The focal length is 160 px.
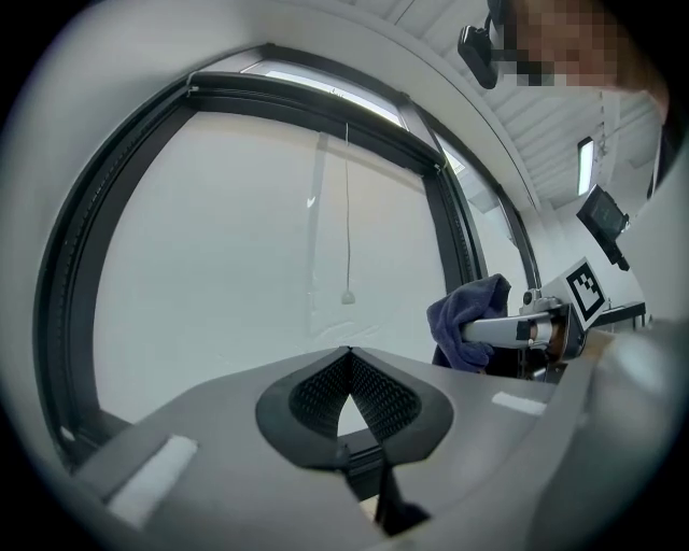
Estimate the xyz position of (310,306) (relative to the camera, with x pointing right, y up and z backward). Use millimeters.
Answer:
(-58, -56, -263)

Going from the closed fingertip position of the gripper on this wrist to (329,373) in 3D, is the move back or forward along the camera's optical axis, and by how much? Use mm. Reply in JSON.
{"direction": "back", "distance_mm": 28}

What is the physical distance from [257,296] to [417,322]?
1.095 ft

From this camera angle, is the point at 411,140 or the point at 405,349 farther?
the point at 411,140

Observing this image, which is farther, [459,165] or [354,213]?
[459,165]

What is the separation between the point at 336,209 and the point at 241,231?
19.5 centimetres

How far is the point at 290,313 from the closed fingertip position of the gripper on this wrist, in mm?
167

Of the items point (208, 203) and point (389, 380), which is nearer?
point (389, 380)

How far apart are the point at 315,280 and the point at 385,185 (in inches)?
13.97

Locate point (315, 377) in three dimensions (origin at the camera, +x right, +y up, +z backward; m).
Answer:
(-0.015, -0.052, -0.072)

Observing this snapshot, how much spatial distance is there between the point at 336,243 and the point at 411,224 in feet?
0.833

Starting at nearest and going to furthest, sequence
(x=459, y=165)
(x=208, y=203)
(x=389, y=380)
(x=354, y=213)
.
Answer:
(x=389, y=380) < (x=208, y=203) < (x=354, y=213) < (x=459, y=165)

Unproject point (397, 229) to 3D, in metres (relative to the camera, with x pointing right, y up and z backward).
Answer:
(0.136, 0.112, -0.404)

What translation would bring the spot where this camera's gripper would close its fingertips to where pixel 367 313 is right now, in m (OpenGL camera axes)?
(0.034, -0.025, -0.193)

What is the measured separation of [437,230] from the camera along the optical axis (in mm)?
478

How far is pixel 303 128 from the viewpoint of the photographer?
367mm

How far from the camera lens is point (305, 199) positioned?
1.023ft

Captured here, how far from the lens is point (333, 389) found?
0.084 metres

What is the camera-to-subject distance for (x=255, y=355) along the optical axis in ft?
0.682

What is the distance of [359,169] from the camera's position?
407 mm

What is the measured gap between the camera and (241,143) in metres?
0.281

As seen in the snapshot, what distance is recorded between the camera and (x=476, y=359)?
12.0 centimetres

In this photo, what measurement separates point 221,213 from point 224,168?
0.116m

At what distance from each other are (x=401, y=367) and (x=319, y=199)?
0.334 meters

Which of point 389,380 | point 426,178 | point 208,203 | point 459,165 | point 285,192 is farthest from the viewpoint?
point 459,165

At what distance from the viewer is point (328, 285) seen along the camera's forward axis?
286 millimetres

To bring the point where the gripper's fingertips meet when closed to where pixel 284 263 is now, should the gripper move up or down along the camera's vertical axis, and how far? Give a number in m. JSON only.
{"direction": "up", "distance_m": 0.069}
